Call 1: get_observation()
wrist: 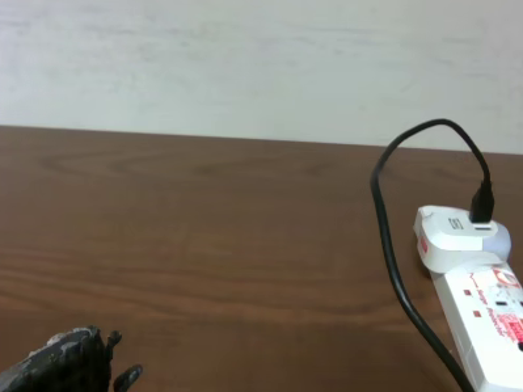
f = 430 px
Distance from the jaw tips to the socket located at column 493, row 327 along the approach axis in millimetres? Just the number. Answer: 168
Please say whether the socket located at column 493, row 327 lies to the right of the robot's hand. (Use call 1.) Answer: yes
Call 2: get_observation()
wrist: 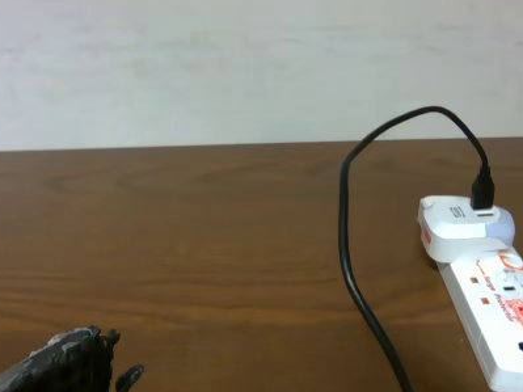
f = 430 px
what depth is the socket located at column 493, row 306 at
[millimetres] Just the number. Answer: 308
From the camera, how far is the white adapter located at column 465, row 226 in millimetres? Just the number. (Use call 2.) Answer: 338
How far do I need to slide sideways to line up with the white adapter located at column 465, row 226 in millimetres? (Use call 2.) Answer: right by 121
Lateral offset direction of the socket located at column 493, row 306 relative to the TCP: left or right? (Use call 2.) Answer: right
